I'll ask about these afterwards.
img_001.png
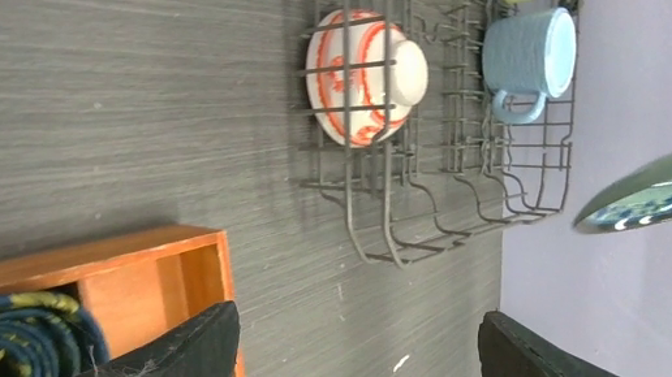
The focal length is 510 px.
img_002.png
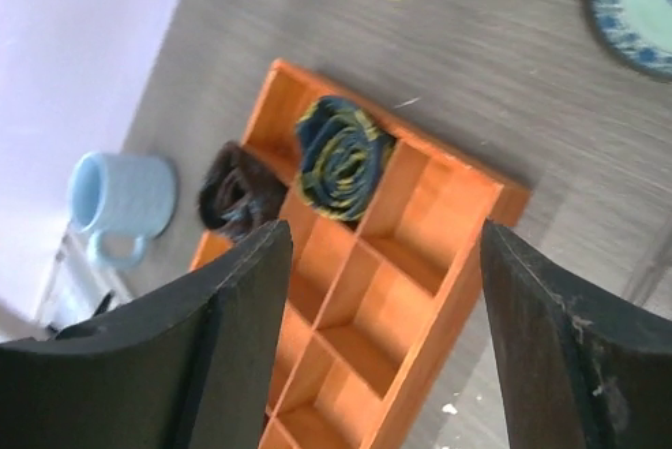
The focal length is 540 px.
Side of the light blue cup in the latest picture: left.
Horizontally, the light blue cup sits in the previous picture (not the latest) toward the right.
